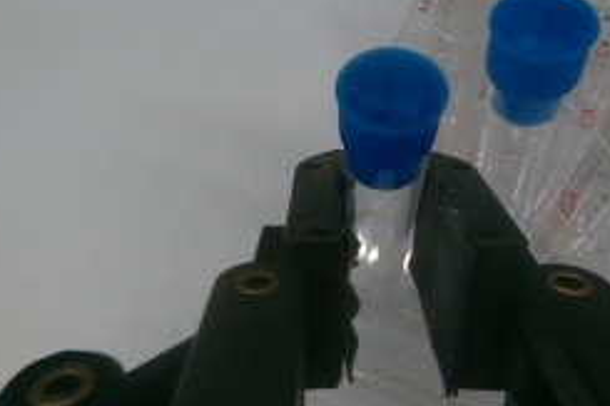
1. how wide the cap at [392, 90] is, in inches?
Approx. 0.5 inches.
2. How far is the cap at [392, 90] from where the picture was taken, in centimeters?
Approx. 7.0 centimeters.
